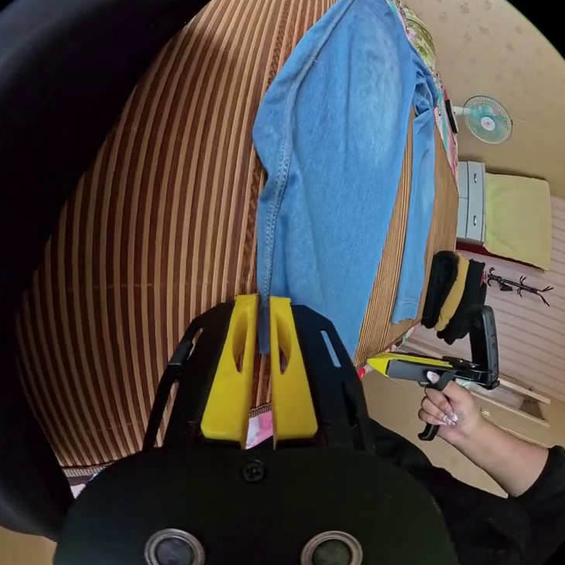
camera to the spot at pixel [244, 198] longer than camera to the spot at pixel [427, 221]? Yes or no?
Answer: No.
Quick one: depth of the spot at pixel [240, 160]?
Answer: Approx. 0.167m.
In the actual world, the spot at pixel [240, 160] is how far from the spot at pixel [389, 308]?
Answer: Approx. 0.406m.
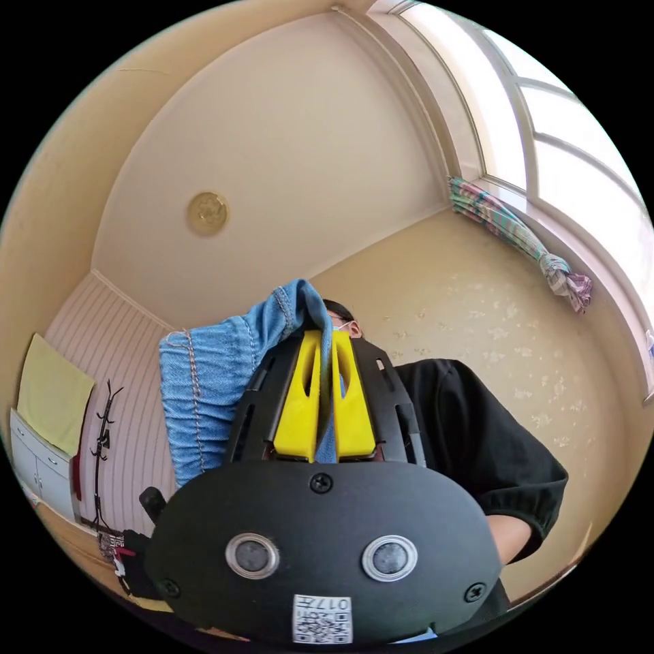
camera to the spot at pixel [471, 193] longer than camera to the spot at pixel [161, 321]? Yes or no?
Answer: No.
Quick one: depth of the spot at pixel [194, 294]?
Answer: Approx. 2.418m.
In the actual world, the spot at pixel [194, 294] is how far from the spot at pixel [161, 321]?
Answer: Approx. 1.120m.
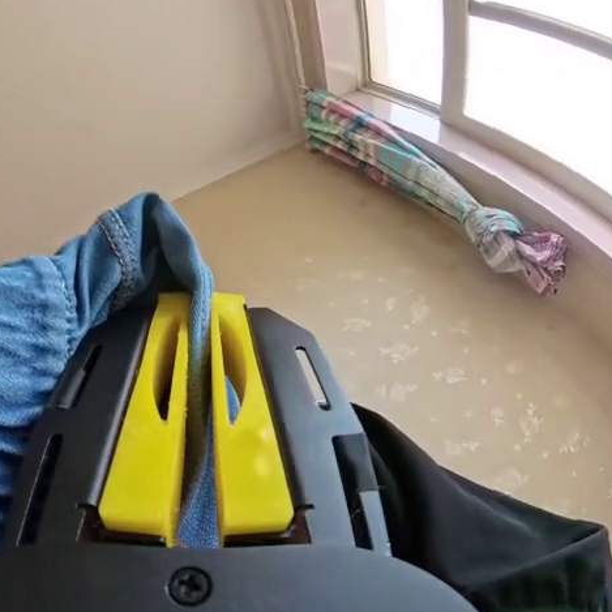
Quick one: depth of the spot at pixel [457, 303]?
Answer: Approx. 1.802m.
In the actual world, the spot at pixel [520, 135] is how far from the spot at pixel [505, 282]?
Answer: Approx. 0.801m.
